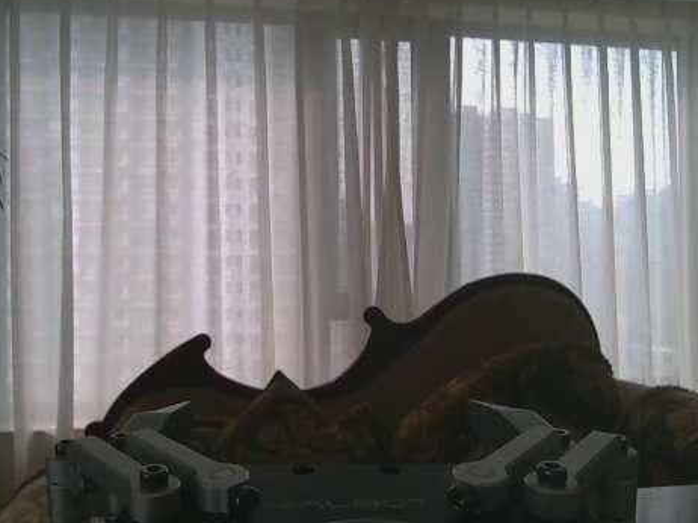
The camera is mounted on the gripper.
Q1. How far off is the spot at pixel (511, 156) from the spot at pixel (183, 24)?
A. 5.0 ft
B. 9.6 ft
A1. A

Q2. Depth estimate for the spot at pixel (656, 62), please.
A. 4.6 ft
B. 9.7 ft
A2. B

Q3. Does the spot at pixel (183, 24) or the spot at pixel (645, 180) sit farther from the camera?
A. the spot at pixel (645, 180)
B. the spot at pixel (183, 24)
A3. A

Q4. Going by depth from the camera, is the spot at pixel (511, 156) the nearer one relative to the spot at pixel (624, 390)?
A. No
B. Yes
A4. A

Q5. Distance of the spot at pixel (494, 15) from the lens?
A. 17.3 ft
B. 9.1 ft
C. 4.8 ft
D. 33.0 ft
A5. B

